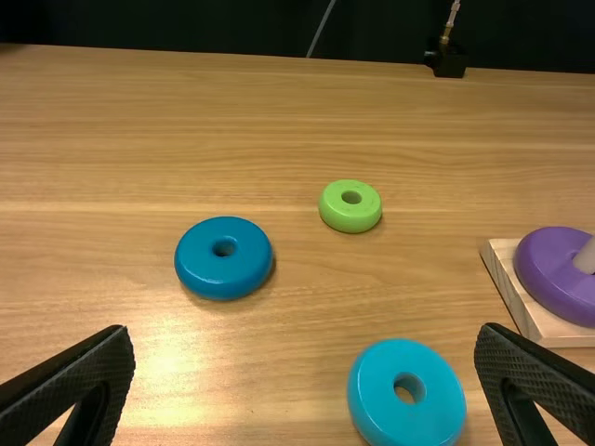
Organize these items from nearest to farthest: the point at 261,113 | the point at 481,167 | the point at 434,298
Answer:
the point at 434,298
the point at 481,167
the point at 261,113

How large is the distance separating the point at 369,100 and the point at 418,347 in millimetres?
354

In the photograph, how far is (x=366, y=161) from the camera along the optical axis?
0.373 metres

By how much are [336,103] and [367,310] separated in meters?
0.301

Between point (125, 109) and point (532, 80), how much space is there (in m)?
0.600

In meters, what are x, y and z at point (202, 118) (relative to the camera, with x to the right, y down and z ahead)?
(-0.112, -0.117, 0.411)

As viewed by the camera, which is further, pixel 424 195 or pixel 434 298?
pixel 424 195

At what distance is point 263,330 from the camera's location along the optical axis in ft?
0.749

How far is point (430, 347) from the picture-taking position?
228 millimetres

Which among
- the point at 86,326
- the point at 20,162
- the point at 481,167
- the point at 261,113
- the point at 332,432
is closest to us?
the point at 332,432

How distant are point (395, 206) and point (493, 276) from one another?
0.097 meters

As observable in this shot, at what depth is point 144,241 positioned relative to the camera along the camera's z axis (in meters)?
0.274

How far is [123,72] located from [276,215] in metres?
0.343

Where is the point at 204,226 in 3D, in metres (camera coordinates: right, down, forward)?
(-0.069, 0.004, 0.263)

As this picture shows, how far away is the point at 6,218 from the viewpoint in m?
0.280

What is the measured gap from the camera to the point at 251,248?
250 millimetres

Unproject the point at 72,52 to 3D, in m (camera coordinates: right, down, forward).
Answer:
(-0.327, -0.243, 0.517)

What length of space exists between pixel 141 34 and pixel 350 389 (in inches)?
22.77

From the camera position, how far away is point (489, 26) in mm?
601

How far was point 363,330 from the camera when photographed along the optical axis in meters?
0.234

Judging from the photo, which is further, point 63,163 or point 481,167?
point 481,167

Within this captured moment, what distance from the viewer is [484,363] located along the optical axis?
3.08 inches

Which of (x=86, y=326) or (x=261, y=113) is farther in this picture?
(x=261, y=113)
